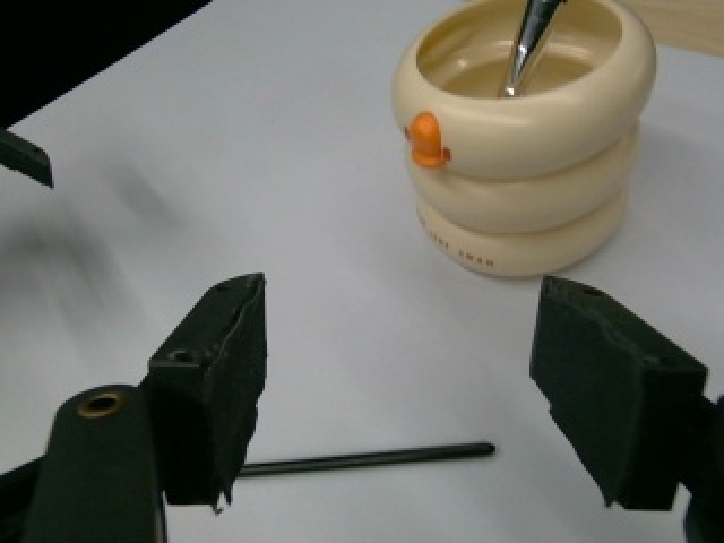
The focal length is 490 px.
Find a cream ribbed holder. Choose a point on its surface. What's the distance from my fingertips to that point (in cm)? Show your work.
Where the fingertips would meet: at (391, 300), depth ≈ 11.2 cm
Cream ribbed holder: at (521, 161), depth ≈ 18.0 cm
Forward = object depth - fingertip depth = 18.0 - 11.2 = 6.8 cm
Right of the fingertips ≈ 5.3 cm
Down from the fingertips ≈ -4.7 cm
Straight-line distance = √(forward² + right² + down²) = √(6.8² + 5.3² + (-4.7)²) = 9.8 cm
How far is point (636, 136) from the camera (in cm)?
20.3
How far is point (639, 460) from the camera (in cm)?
7.1
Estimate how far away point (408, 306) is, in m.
0.250
